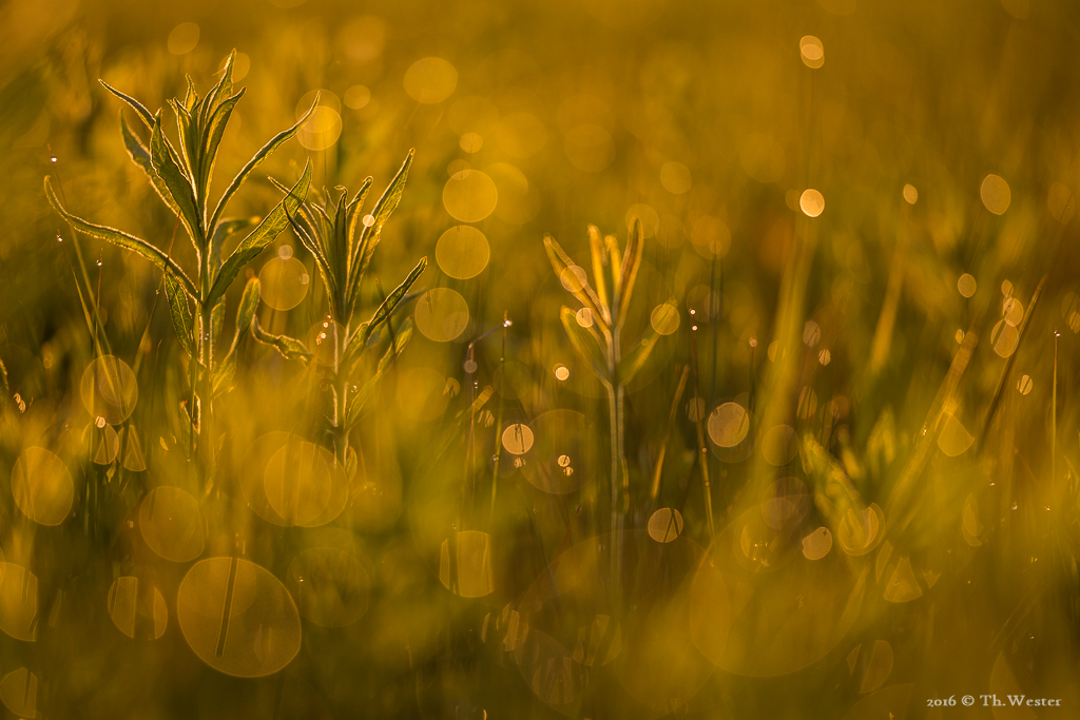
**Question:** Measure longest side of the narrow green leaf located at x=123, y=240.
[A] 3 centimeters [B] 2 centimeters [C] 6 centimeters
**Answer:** [C] 6 centimeters

